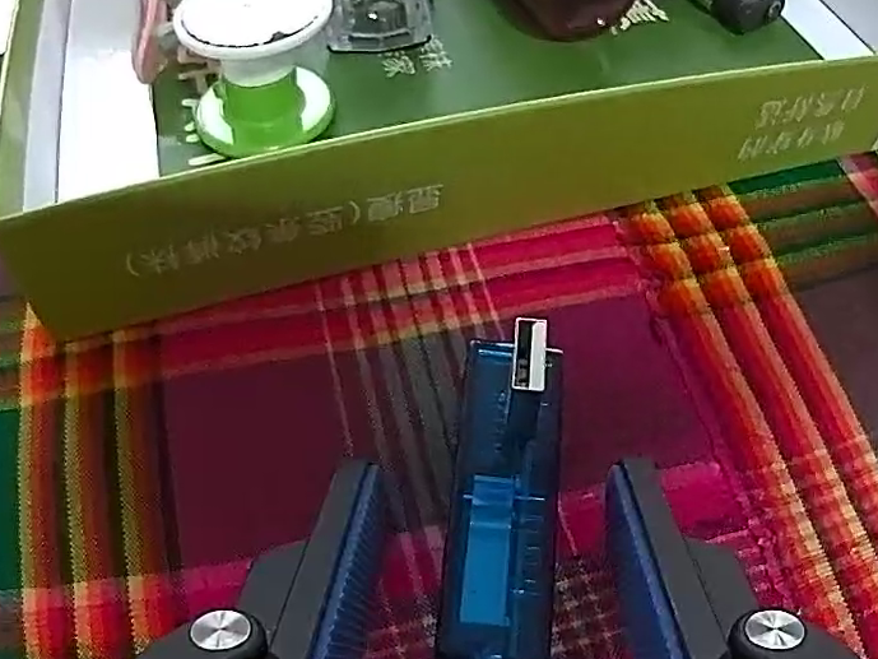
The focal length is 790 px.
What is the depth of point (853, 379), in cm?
15.0
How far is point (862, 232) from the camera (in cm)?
17.4
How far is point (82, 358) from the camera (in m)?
0.138
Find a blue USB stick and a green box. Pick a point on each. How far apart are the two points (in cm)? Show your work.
Blue USB stick: at (507, 455), depth: about 11.3 cm
Green box: at (111, 219), depth: about 12.0 cm
Difference in the image plane: about 7.5 cm
Depth difference = 12.0 - 11.3 = 0.7 cm
Distance = sqrt(difference in the image plane^2 + depth difference^2) = sqrt(7.5^2 + 0.7^2) = 7.5 cm
